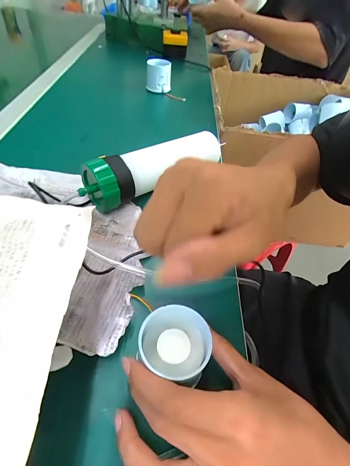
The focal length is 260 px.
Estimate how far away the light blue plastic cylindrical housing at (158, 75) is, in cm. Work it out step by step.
Endpoints: (158, 58), (158, 93)
Real size ≈ 7.8 cm
Size in pixels = 93 - 58 = 35 px
Depth = focal length * real size / size in pixels = 260 * 7.8 / 35 = 57.9 cm
